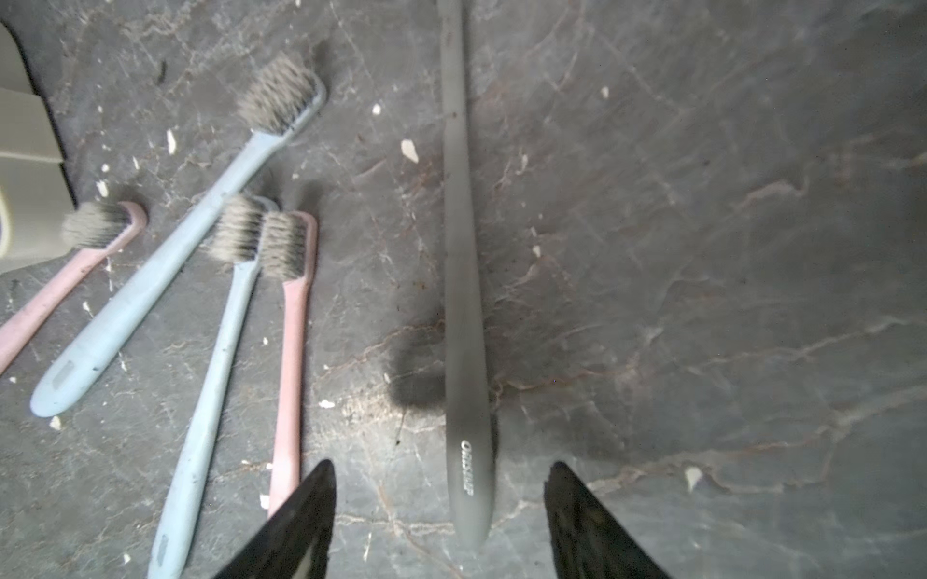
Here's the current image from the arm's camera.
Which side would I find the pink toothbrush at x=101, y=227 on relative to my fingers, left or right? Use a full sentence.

To center on the pink toothbrush at x=101, y=227, the arm must translate left.

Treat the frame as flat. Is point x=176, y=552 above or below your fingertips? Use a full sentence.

Point x=176, y=552 appears below the fingertips in the frame.

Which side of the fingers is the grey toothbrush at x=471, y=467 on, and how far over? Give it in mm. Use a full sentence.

In the left-right direction, the grey toothbrush at x=471, y=467 is displaced from the claw by 8 millimetres to the right.

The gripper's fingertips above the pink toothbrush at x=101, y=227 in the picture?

No.

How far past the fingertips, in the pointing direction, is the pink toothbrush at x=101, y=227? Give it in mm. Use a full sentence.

The forward distance from the fingertips along the gripper's pointing direction to the pink toothbrush at x=101, y=227 is 42 millimetres.

